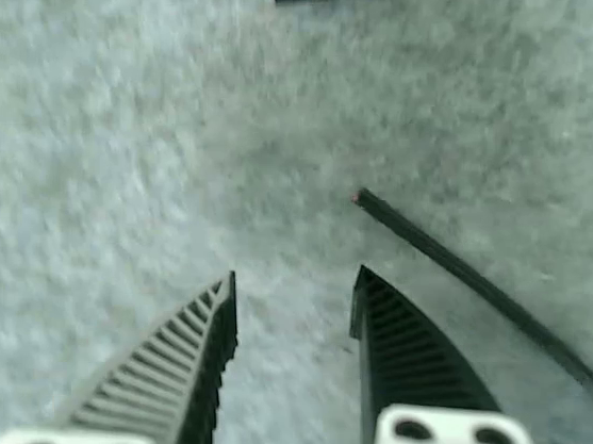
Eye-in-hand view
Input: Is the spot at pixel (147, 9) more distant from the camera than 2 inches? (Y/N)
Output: Y.
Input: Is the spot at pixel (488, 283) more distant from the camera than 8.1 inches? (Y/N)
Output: N.
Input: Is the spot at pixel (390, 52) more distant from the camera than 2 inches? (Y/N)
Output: Y.
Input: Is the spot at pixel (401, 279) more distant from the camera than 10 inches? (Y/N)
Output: N.
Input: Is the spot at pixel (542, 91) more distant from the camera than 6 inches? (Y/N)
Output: N.
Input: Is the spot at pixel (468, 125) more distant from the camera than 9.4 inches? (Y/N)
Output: N.
